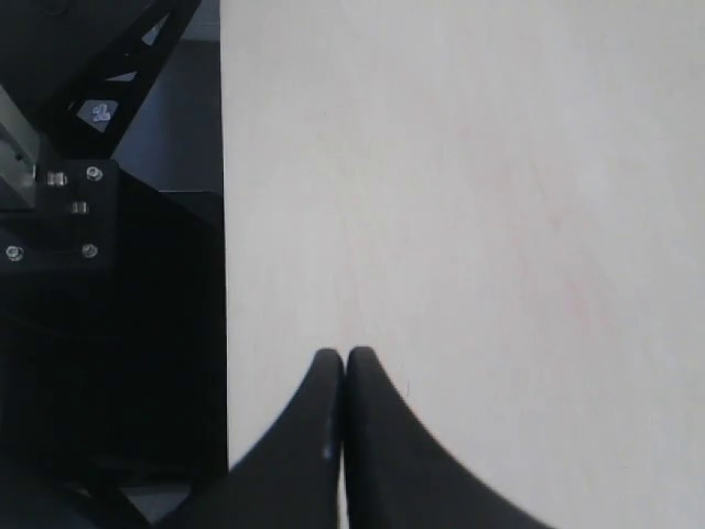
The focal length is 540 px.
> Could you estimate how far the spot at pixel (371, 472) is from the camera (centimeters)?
Roughly 7.2 centimeters.
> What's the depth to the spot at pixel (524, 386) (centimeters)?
Depth: 36.9 centimeters.
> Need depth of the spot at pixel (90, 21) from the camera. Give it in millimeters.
426 millimeters.
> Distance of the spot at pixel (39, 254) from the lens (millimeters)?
It's about 351 millimeters away.
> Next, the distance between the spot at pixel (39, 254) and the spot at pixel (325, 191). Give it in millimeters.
Around 193 millimeters.
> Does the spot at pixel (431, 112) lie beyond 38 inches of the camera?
nope
